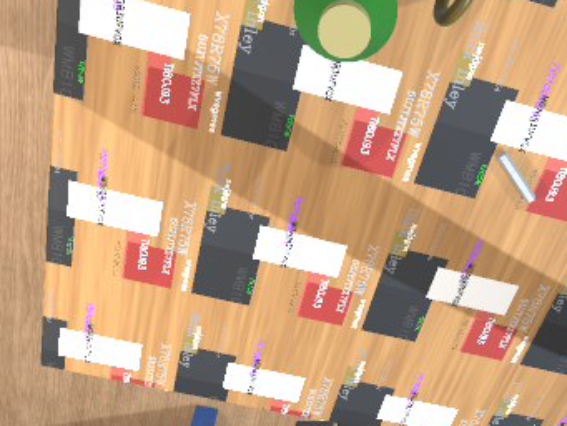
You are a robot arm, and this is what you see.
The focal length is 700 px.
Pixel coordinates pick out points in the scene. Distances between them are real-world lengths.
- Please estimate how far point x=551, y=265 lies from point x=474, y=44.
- Estimated: 23.0 centimetres.
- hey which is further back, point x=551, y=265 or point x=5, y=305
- Point x=5, y=305, it's more distant.
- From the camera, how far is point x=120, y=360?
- Looks like 74.6 centimetres.
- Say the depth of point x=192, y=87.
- The depth is 58.9 centimetres.
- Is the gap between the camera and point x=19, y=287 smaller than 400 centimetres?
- yes
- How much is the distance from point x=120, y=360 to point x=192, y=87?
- Looks like 31.7 centimetres.
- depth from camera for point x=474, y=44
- Maybe 54.7 centimetres.
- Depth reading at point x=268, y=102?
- Maybe 58.9 centimetres.
